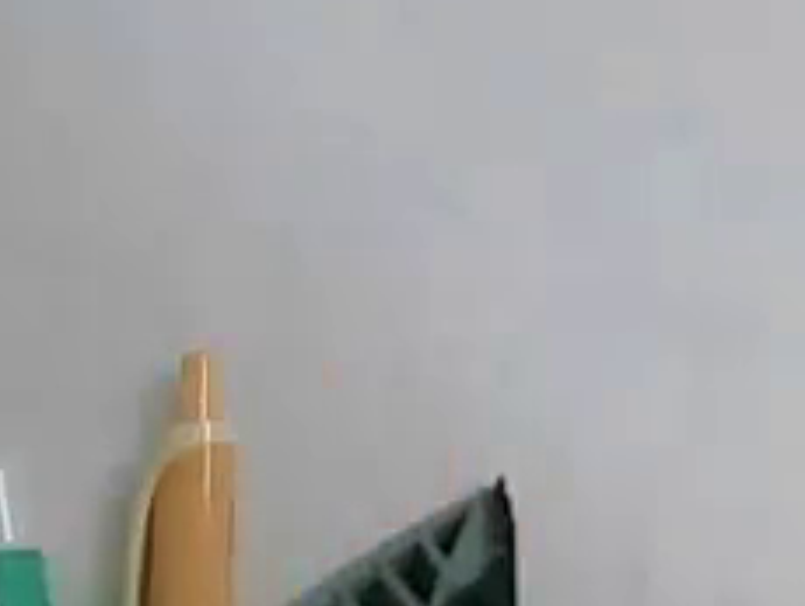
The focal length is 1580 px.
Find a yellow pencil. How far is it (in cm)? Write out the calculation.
Location: (183, 555)
Edges: (130, 535), (235, 543)
Apparent span = sqrt((235 - 130)^2 + (543 - 535)^2) = 105 px
Actual span: about 1.5 cm
Depth = focal length * actual span / apparent span = 1580 * 1.5 / 105 = 22.6 cm
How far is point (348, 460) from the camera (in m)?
0.240
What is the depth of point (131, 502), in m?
0.230
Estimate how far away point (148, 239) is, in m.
0.245
